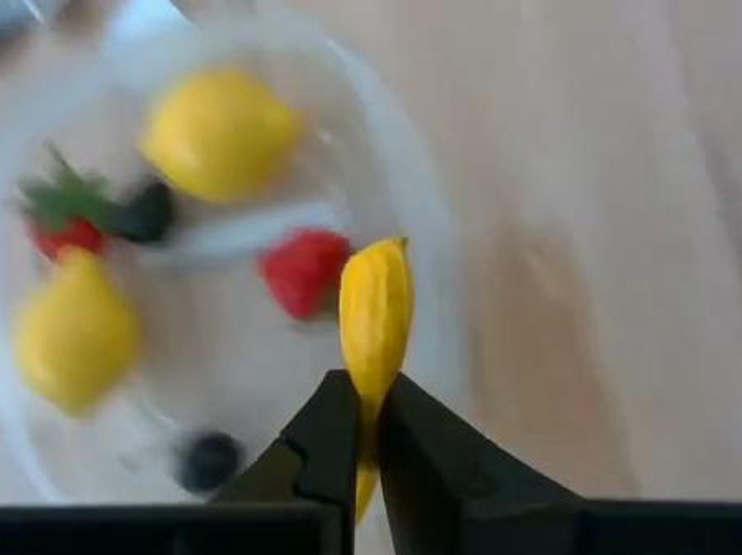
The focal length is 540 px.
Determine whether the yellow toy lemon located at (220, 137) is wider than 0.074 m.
Nope.
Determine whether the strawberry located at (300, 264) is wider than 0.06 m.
Nope.
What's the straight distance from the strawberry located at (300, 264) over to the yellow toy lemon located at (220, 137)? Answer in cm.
They're about 5.6 cm apart.
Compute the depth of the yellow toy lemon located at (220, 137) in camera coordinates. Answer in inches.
About 7.8 in.
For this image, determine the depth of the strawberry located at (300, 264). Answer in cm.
19.7 cm from the camera.
